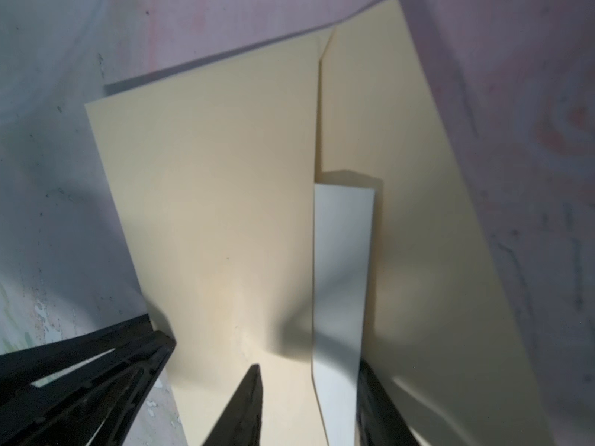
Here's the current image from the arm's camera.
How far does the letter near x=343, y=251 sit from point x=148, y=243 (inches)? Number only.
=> 3.9
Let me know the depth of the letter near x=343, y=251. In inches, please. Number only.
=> 3.2
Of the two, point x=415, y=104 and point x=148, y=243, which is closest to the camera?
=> point x=415, y=104
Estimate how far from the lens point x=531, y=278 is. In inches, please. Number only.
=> 2.5
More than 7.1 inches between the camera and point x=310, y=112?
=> no
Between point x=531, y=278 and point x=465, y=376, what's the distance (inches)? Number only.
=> 1.4
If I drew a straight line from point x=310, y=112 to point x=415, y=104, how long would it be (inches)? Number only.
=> 1.1
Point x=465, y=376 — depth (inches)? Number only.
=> 2.9
